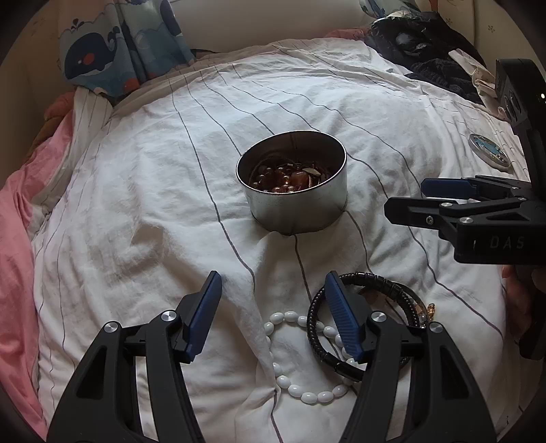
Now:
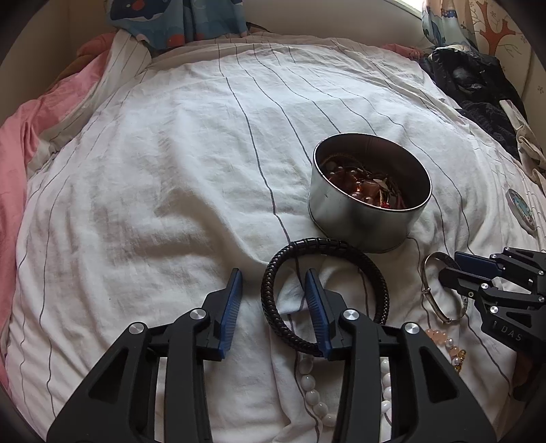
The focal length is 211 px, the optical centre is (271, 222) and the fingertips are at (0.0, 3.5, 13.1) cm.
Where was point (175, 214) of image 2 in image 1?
[144, 239]
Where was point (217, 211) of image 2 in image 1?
[170, 230]
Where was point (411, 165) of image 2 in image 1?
[331, 145]
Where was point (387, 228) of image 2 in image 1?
[313, 207]
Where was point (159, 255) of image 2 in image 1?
[139, 271]
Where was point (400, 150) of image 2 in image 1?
[318, 137]
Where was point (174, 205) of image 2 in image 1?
[142, 234]
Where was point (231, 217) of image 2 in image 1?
[182, 232]
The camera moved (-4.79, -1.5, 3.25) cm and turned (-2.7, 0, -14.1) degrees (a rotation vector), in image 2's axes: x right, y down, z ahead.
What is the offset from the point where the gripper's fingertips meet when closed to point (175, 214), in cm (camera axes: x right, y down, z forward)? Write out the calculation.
In image 1: (144, 239)
Lens distortion: too large to triangulate
Estimated depth: about 13.2 cm
Right of the camera: about -6.4 cm
Down from the camera: about -0.5 cm
Offset = (right, down, depth) - fingertips = (-6.4, -0.5, 13.2) - (0.0, 3.5, 13.1) = (-6.4, -4.0, 0.1) cm
Between the fingers? no
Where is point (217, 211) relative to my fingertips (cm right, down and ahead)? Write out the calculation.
In image 1: (170, 230)
Lens distortion: too large to triangulate
Estimated depth: about 12.6 cm
Right of the camera = (x - centre x) * depth / focal length = (217 - 271) * 12.6 / 211 = -3.2 cm
Down from the camera = (y - centre y) * depth / focal length = (211 - 222) * 12.6 / 211 = -0.7 cm
Offset = (right, down, depth) - fingertips = (-3.2, -0.7, 12.6) - (0.0, 3.5, 13.1) = (-3.2, -4.2, -0.5) cm
Between the fingers? no
